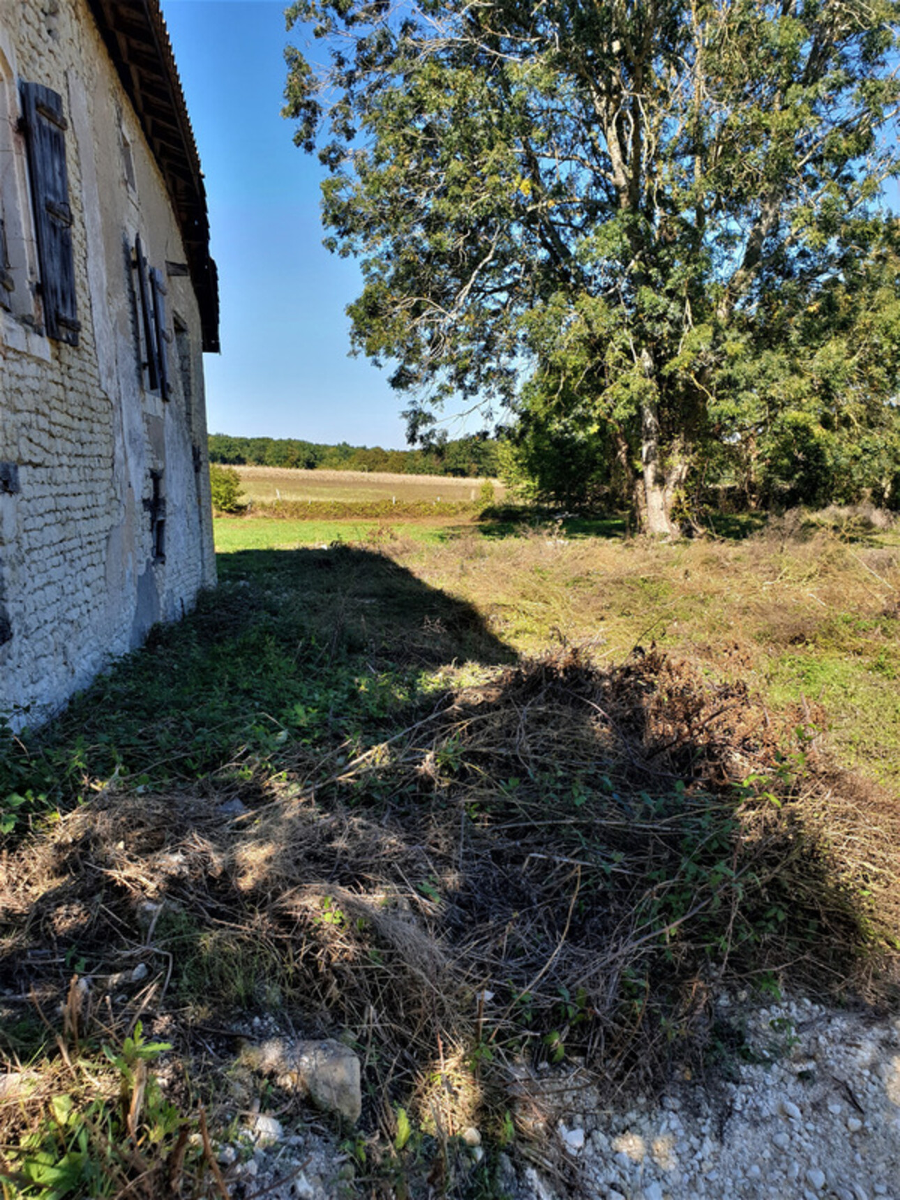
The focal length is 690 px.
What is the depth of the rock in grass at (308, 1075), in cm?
227.3
